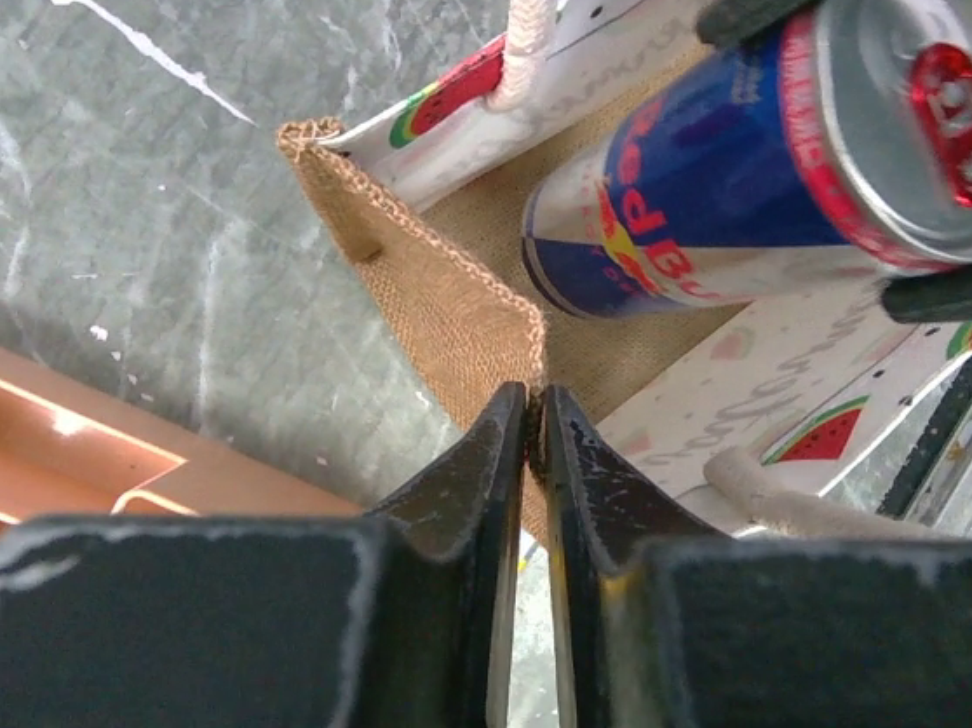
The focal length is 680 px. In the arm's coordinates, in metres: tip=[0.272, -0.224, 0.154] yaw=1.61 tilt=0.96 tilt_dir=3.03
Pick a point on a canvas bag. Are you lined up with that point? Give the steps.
Canvas bag: at (445, 276)
Spot straight below the gripper: (547, 402)
Gap right in the picture ≈ -0.022 m
Gap up in the picture ≈ 0.029 m
Picture right, in the arm's axes = (cos(yaw), sin(yaw)) = (cos(1.61), sin(1.61)) = (-0.039, 0.999)
Picture up, in the arm's axes = (-sin(yaw), cos(yaw)) = (-0.999, -0.039)
Move = gap right × picture right + gap up × picture up = -0.022 × (-0.039, 0.999) + 0.029 × (-0.999, -0.039) = (-0.028, -0.023) m
Target = tip + move = (0.272, -0.224) + (-0.028, -0.023) = (0.244, -0.247) m
Length of the move = √((-0.028)² + (-0.023)²) = 0.036 m
Lined up (within 0.02 m)? 0.036 ≥ 0.02, so no
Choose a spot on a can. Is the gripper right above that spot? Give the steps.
Can: at (878, 138)
Spot straight below the gripper: (547, 402)
Gap right in the picture ≈ 0.036 m
Gap up in the picture ≈ 0.041 m
Picture right, in the arm's axes = (cos(yaw), sin(yaw)) = (cos(1.61), sin(1.61)) = (-0.039, 0.999)
Picture up, in the arm's axes = (-sin(yaw), cos(yaw)) = (-0.999, -0.039)
Move = gap right × picture right + gap up × picture up = 0.036 × (-0.039, 0.999) + 0.041 × (-0.999, -0.039) = (-0.042, 0.034) m
Target = tip + move = (0.272, -0.224) + (-0.042, 0.034) = (0.230, -0.190) m
Length of the move = √((-0.042)² + 0.034²) = 0.054 m
Lined up (within 0.02 m)? 0.054 ≥ 0.02, so no
